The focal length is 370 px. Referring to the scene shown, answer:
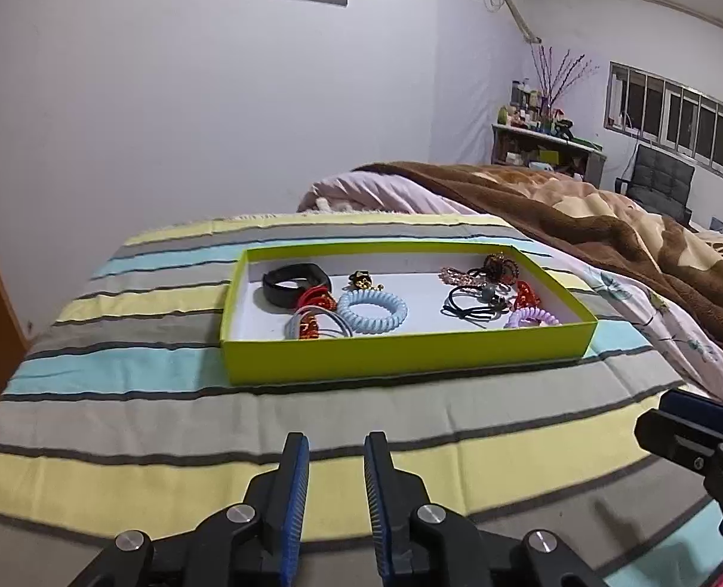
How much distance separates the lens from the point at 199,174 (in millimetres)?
1207

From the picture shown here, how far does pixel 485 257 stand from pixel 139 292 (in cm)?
35.9

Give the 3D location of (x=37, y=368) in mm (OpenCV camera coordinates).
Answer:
(-265, 50, 210)

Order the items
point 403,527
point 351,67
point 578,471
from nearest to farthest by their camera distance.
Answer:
point 403,527, point 578,471, point 351,67

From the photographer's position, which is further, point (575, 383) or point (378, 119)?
point (378, 119)

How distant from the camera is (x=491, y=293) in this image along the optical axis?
1.070 ft

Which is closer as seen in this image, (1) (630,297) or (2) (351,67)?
(1) (630,297)

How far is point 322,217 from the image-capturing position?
0.521 m

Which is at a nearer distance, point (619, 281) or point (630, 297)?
point (630, 297)

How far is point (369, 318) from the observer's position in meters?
0.291

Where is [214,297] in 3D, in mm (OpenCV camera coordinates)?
(-134, 1, 316)

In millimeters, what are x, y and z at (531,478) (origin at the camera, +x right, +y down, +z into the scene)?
(94, 96, 165)

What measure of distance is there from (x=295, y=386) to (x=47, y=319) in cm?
133.5

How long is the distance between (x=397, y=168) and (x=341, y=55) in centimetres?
93.5

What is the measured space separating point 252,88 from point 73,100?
658 mm

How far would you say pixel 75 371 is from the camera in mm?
213

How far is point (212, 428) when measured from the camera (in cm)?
18.6

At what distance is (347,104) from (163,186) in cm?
86.0

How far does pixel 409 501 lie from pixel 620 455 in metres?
0.189

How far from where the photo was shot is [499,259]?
0.359m

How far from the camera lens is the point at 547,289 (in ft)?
1.051

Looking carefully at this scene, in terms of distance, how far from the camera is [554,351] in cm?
25.3

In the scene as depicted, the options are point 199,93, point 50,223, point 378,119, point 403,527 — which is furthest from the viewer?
point 378,119
